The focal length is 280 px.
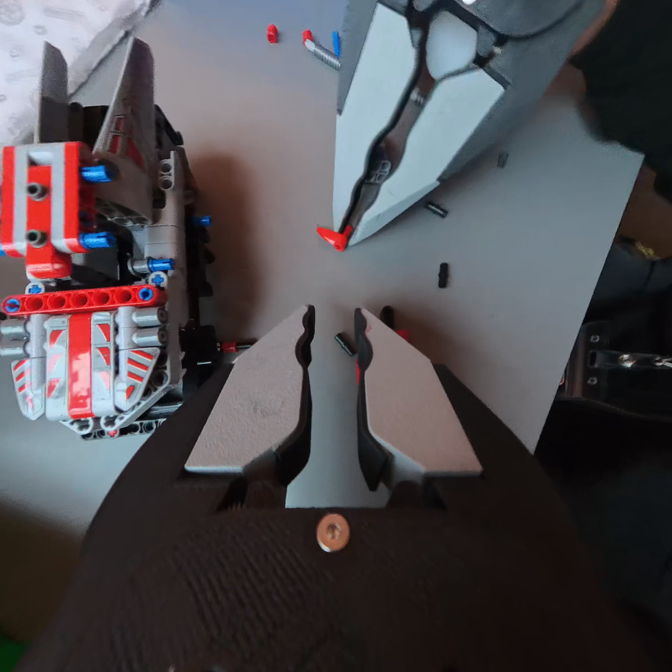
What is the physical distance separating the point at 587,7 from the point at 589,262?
14.2 cm

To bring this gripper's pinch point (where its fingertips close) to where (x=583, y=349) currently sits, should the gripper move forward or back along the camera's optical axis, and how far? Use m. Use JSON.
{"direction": "forward", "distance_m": 0.087}

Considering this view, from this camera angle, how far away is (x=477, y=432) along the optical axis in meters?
0.072

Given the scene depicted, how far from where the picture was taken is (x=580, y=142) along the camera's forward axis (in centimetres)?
21.0

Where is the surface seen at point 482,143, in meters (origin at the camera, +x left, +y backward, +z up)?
(-0.067, -0.130, 0.088)

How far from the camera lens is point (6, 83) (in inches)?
7.54

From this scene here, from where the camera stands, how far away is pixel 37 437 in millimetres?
165

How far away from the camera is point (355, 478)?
165 millimetres

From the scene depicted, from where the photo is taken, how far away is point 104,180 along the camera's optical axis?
100mm

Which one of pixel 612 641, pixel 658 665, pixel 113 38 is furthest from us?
pixel 113 38

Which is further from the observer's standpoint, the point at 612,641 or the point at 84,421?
the point at 84,421

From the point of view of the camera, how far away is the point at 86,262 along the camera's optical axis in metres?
0.121

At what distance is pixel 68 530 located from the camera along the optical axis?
0.515 ft

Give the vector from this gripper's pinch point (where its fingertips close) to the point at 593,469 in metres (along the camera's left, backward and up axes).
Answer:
(-0.163, -0.026, -0.100)

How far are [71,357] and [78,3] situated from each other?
0.929 ft

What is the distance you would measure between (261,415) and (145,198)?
112 mm

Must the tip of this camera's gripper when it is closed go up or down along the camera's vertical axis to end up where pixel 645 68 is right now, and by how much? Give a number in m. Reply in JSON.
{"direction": "up", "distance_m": 0.143}

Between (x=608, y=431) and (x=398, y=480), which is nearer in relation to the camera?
(x=398, y=480)

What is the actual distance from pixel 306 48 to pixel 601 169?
24.0 cm

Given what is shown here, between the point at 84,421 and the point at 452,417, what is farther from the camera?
the point at 84,421

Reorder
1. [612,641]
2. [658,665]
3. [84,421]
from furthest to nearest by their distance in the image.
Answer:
[658,665], [84,421], [612,641]

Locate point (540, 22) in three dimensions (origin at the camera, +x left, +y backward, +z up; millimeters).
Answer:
(-74, -102, 114)

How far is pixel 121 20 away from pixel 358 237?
249mm

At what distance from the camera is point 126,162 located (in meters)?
0.114

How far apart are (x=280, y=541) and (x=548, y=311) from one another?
20.9 cm

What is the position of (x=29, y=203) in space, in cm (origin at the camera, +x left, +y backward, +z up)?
(10.2, -9.4, 4.4)

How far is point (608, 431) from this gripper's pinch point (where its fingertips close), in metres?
0.207
